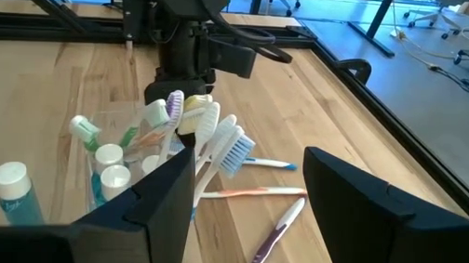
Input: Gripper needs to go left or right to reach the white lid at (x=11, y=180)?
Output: left
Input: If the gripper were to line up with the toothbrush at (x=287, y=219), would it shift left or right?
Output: right
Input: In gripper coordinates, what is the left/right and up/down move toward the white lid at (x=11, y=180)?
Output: 6.7 in to the left, 2.9 in down
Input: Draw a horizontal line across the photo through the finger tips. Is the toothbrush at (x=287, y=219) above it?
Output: no
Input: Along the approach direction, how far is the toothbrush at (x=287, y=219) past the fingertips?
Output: around 7.0 in
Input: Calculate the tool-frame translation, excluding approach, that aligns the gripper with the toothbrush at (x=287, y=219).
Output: 2.3 in to the right, 7.2 in down
